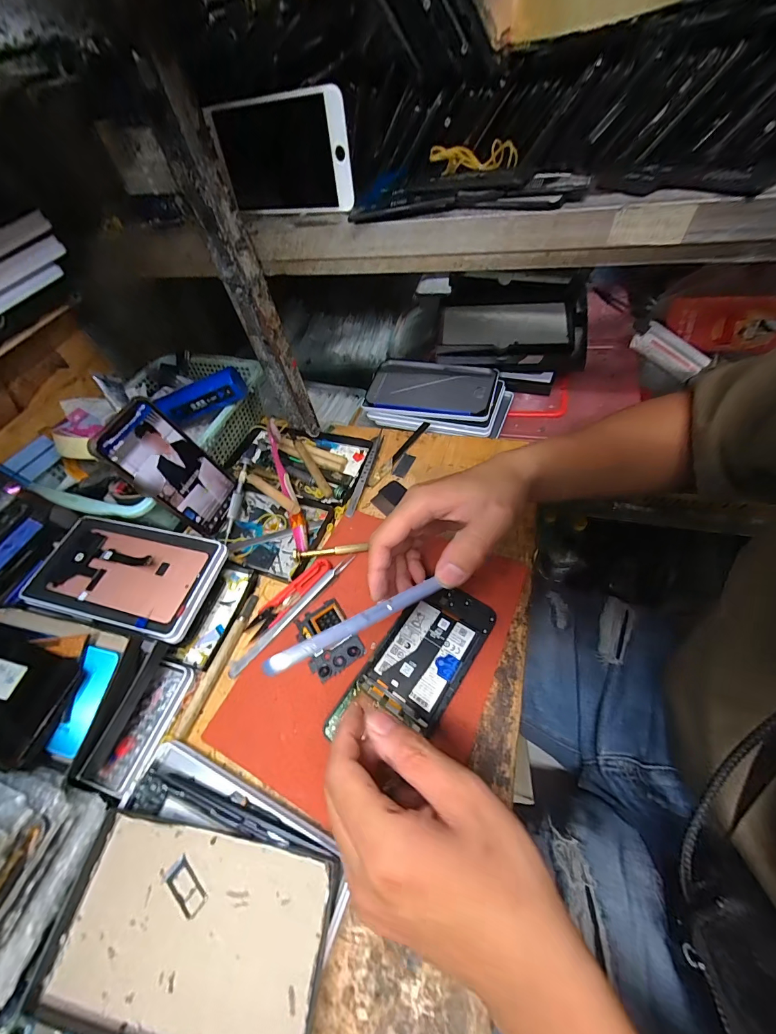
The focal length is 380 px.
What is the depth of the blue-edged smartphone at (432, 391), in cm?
54.4
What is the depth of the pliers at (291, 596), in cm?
37.2
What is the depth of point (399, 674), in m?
0.31
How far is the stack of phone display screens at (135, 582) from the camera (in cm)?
37.7
